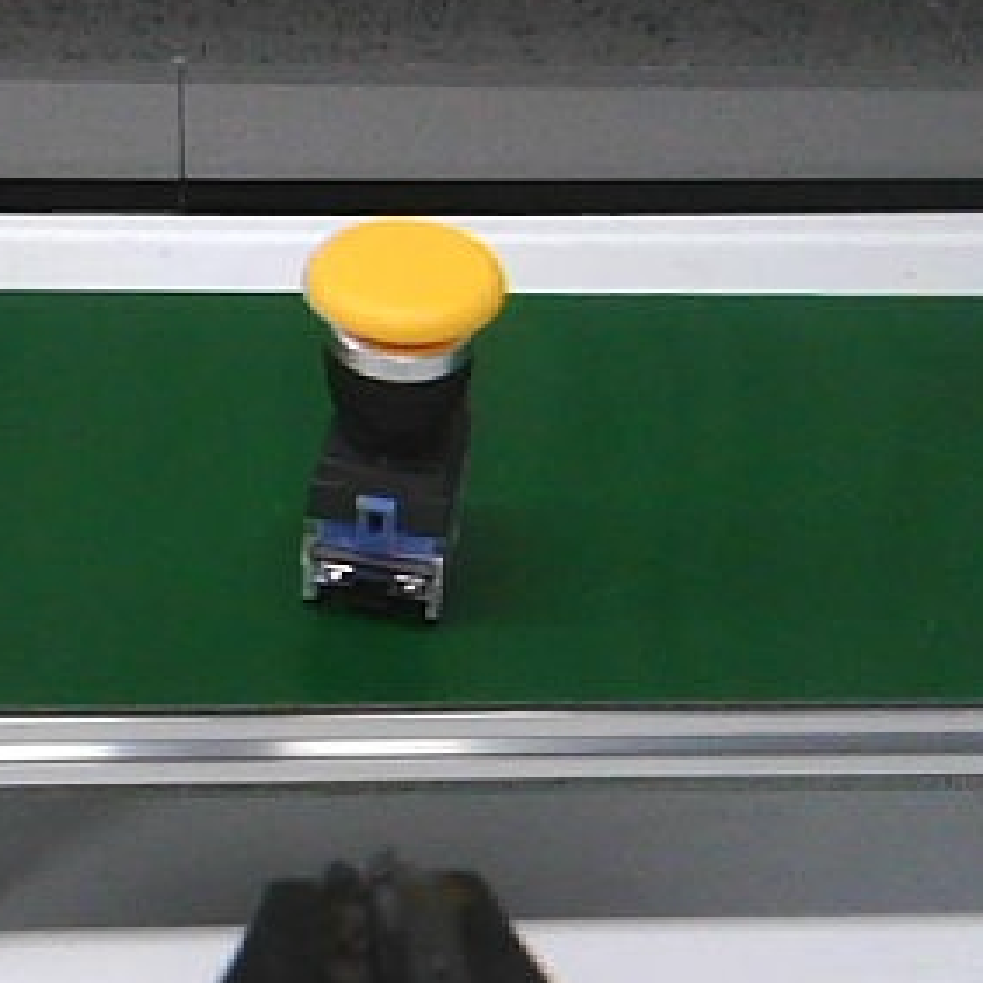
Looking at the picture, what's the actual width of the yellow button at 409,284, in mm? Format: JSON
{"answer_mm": 37}
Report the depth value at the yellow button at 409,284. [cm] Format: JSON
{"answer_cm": 31.8}
